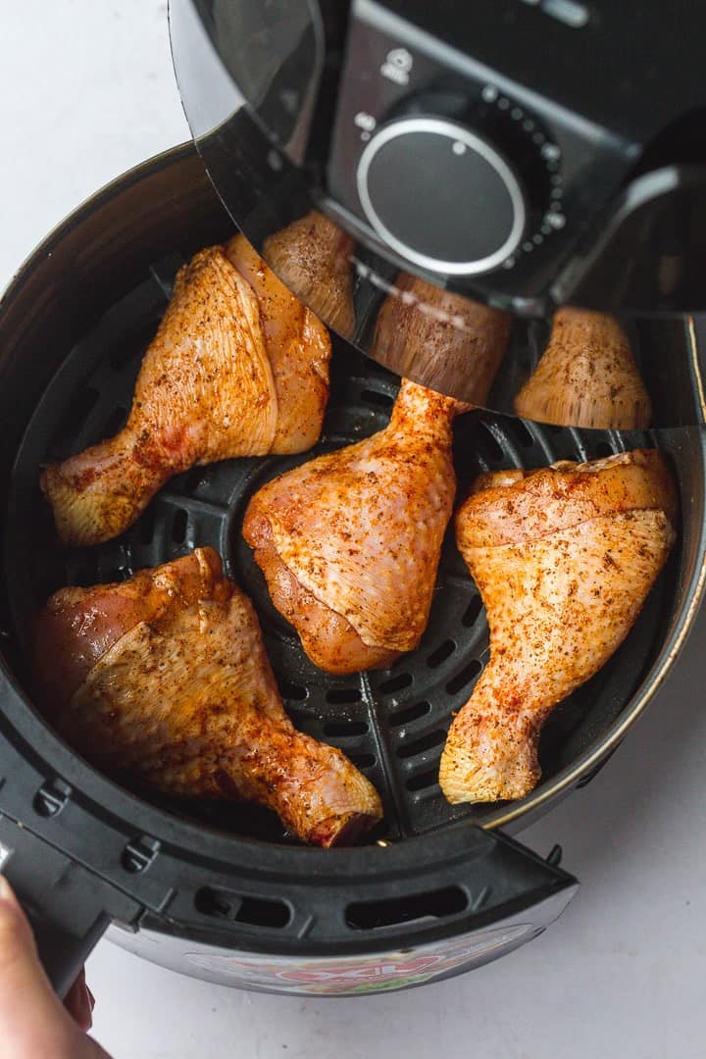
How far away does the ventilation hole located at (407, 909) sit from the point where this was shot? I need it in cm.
51.0
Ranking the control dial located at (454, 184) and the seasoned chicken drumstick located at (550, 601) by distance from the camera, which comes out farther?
seasoned chicken drumstick
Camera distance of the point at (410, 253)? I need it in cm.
39.7
